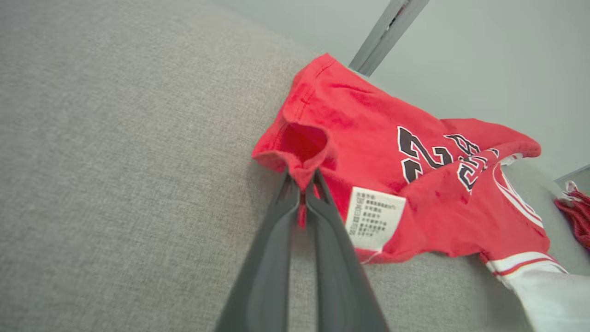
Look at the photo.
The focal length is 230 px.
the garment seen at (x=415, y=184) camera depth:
0.21 metres.
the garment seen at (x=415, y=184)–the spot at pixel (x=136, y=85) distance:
0.26 metres.
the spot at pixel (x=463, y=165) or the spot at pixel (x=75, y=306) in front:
The spot at pixel (x=75, y=306).
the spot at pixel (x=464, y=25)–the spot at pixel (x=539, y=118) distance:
0.46 metres.
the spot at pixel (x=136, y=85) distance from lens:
0.17 metres.
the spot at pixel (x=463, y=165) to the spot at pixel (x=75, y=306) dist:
0.32 metres.
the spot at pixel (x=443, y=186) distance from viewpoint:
0.22 metres.
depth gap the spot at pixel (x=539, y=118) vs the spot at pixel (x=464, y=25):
0.15 metres.
